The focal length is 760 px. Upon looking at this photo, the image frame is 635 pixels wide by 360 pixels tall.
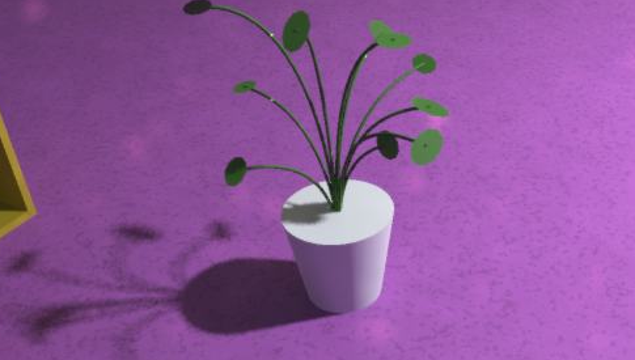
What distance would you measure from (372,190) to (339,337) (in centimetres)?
18.4

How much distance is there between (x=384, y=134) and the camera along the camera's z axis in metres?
0.77

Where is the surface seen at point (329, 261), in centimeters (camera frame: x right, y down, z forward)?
(1.4, 9.4, 87.6)

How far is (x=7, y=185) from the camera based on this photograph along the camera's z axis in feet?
3.84

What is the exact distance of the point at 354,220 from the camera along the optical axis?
892 mm

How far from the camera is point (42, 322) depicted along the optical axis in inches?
38.53

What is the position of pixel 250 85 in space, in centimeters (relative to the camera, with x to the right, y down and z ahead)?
(-7.8, -11.1, 91.2)

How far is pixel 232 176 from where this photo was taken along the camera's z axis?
83.6cm

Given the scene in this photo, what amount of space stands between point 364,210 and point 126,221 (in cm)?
41.9

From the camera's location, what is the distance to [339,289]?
909mm

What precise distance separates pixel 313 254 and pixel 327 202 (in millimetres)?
66

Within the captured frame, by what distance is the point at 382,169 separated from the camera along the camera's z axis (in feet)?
3.98

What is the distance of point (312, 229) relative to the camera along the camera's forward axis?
885 millimetres

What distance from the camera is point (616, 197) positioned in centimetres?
109.1

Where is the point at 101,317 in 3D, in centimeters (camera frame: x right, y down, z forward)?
(-27.2, 17.4, 97.6)
